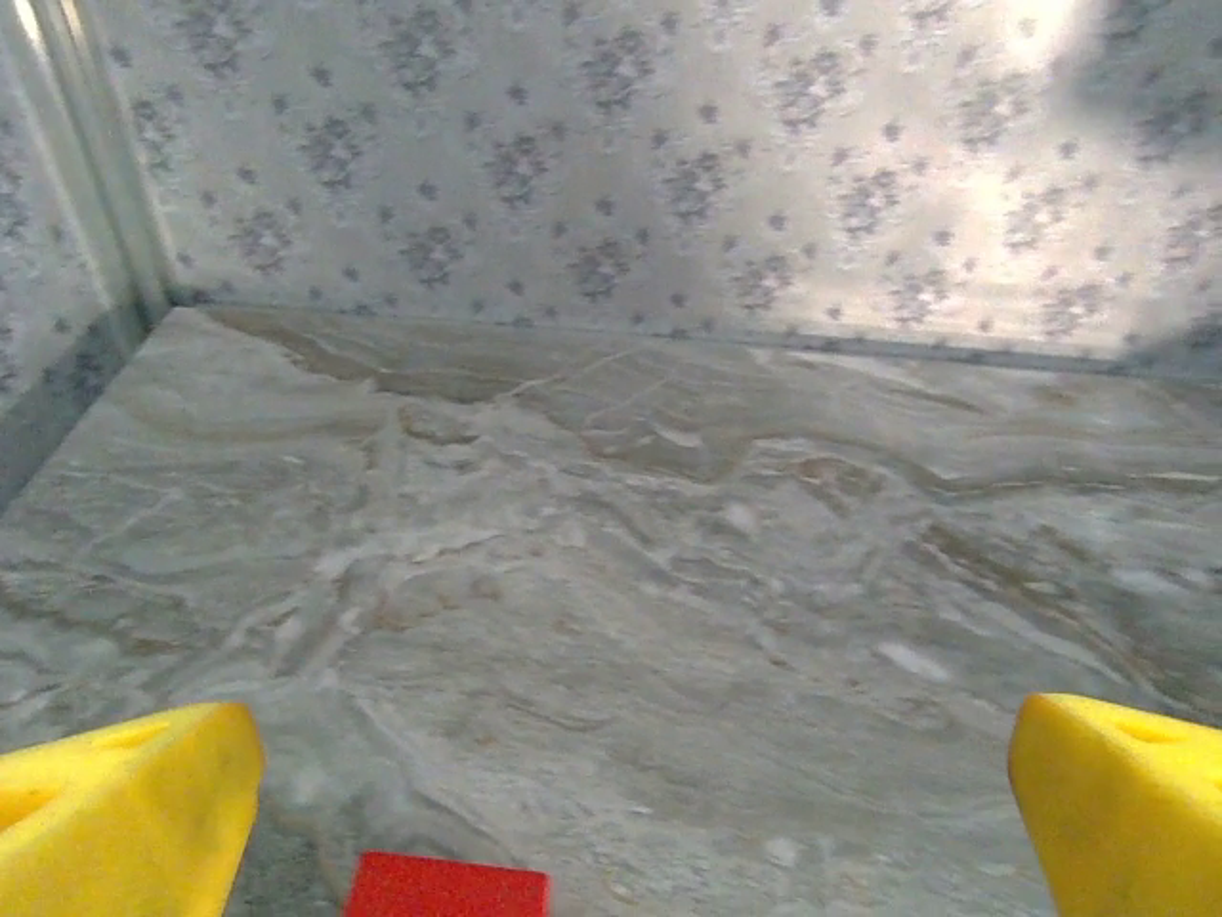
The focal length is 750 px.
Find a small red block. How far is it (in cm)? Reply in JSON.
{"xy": [445, 889], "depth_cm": 22.9}
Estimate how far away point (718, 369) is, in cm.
50.6
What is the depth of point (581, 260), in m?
0.516
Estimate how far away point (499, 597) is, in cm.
35.0
